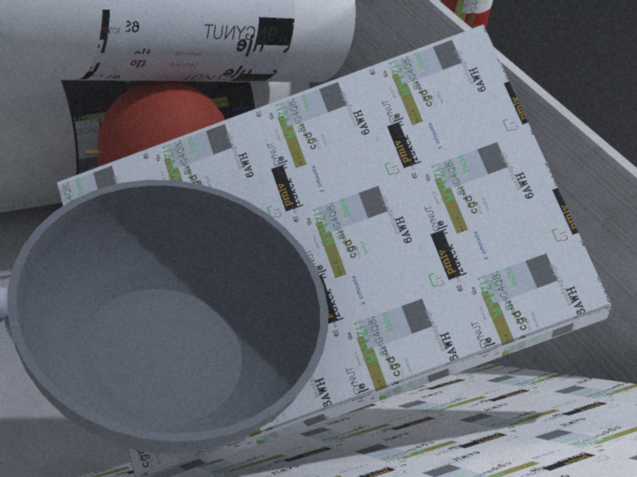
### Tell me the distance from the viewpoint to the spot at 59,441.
The distance between the lens and the spot at 59,441 is 21.1 inches.

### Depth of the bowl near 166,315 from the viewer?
Relative to the camera, the bowl near 166,315 sits at a depth of 17.0 inches.

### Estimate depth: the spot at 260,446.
Measured from the camera, the spot at 260,446 is 18.5 inches away.

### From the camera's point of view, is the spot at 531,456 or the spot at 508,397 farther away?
Seen from the camera, of the spot at 508,397 and the spot at 531,456 the further one is the spot at 508,397.

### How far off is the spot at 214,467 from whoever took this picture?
Seen from the camera, the spot at 214,467 lies at a depth of 17.6 inches.

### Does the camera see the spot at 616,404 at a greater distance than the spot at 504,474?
yep

